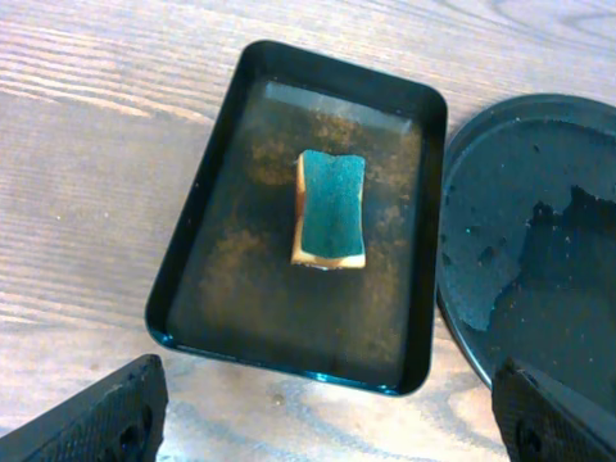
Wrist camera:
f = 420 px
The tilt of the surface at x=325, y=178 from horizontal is 2°.
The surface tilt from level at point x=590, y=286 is 0°.
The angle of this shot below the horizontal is 65°.
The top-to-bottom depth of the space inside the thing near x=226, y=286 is 3 centimeters.
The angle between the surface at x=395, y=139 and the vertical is 89°.
